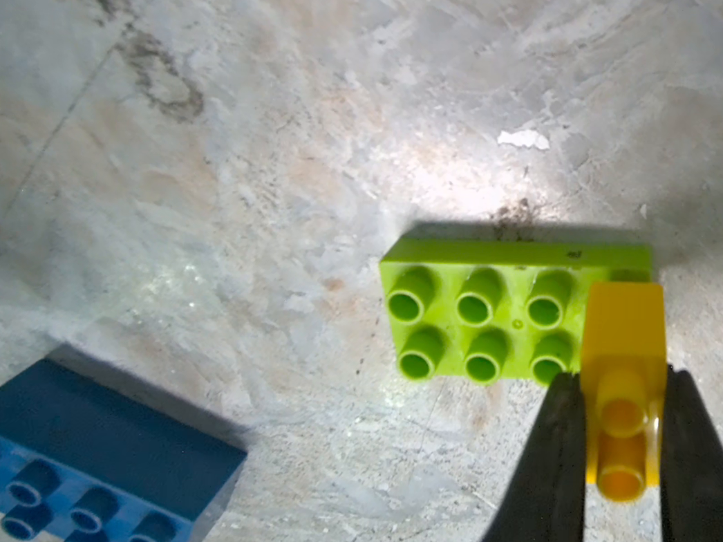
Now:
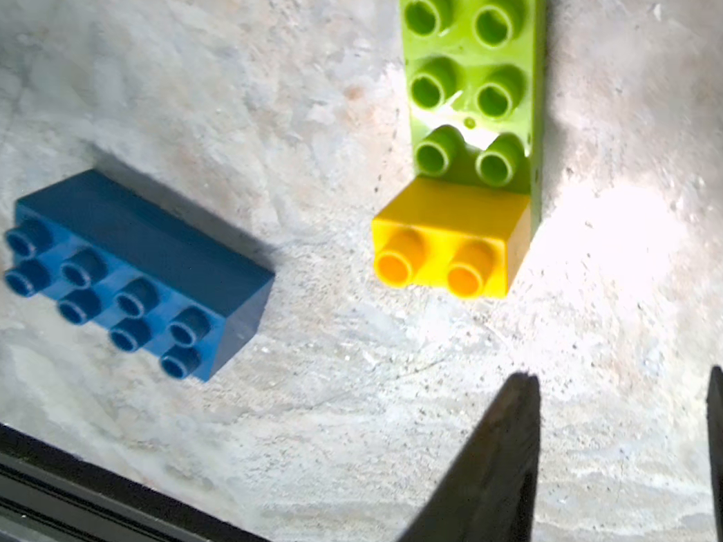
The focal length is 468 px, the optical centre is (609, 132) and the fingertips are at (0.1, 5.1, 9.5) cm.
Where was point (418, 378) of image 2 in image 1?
out of view
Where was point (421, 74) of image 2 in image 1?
[398, 290]
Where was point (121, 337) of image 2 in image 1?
out of view
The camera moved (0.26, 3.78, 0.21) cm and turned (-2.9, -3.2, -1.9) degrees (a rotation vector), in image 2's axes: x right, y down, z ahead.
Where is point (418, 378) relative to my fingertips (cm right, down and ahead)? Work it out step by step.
Same point in image 1: out of view, so can't triangulate
Estimated depth: about 16.5 cm
Right of the camera: about -6.8 cm
Down from the camera: about 8.1 cm
Offset = (right, down, depth) - fingertips = (-6.8, 8.1, 16.5) - (0.1, 5.1, 9.5) = (-6.9, 3.0, 7.0) cm
Between the fingers? no
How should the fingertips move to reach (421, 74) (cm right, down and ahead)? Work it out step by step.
Same point in image 1: (398, 290)
Lens distortion: small
Without the rotation = (398, 290) rotated by (2.9, 3.2, 1.9) degrees = (427, 254)
Parallax in y = 254 - 74 = 180 px
Pixels from centre = 254 - 132 = 122 px
Depth = (focal length * move down - pixels from centre * move ahead) / parallax = (468 * 3.78 - 122 * 0.21) / 180 = (1769.04 - 25.62) / 180 = 1743.42 / 180 = 9.7 cm
Right of the camera = (x - centre x) * depth / focal length = (421 - 609) * 9.7 / 468 = -3.9 cm
Down from the camera = (y - centre y) * depth / focal length = (74 - 132) * 9.7 / 468 = -1.2 cm
Offset = (right, down, depth) - fingertips = (-3.9, -1.2, 9.7) - (0.1, 5.1, 9.5) = (-4.0, -6.3, 0.2) cm
Between the fingers? no
